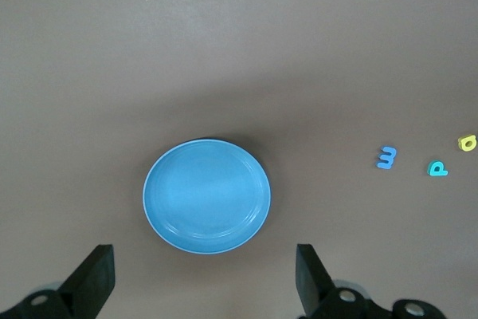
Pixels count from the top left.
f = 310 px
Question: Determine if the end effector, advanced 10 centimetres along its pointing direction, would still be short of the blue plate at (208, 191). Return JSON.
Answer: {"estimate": true}

